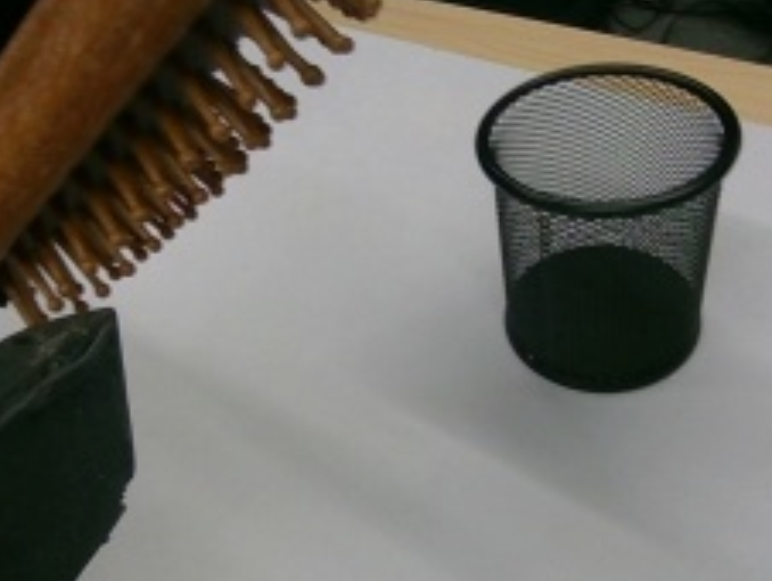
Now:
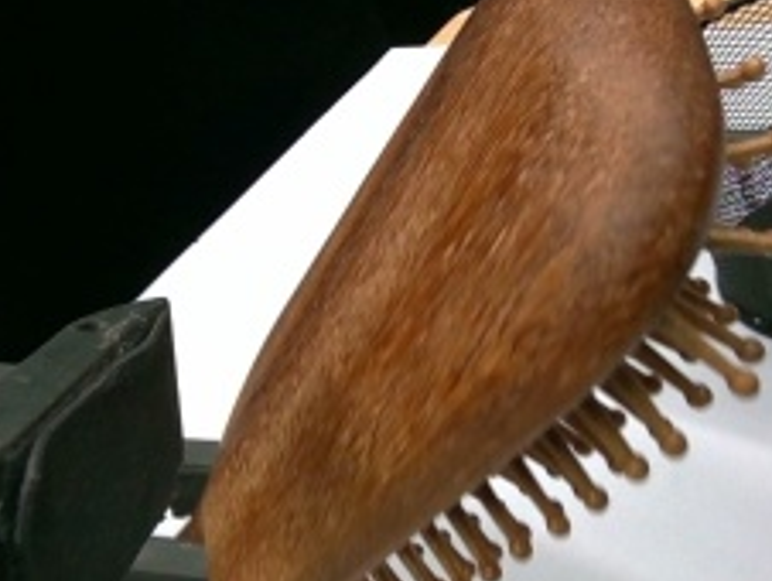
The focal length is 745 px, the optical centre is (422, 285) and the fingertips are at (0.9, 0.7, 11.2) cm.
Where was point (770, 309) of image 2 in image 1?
[542, 348]
